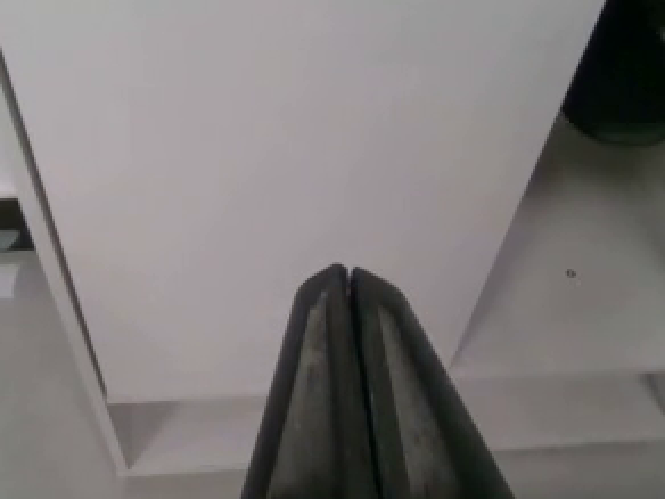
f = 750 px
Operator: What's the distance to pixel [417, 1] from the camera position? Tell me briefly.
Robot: About 13 inches.
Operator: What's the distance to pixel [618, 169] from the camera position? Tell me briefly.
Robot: About 26 inches.
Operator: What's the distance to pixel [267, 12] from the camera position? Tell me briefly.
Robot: About 12 inches.
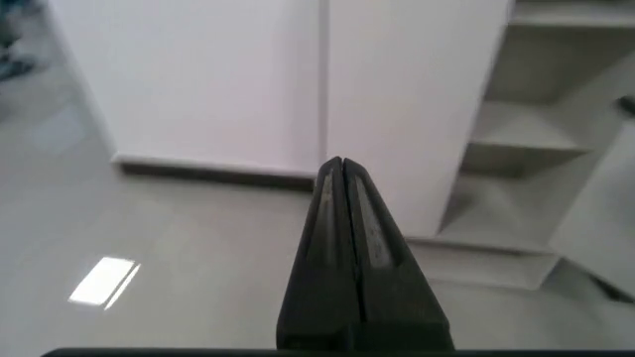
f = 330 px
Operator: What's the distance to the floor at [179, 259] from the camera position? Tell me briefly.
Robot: About 29 inches.
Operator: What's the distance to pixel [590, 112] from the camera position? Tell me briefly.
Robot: About 22 inches.
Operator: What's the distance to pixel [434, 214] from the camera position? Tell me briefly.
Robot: About 24 inches.
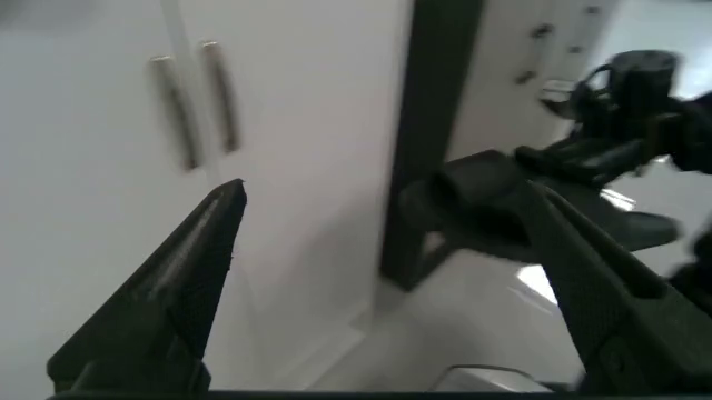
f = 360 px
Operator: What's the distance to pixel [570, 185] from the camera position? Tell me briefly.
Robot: About 14 inches.
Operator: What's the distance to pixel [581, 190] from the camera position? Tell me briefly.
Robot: About 14 inches.
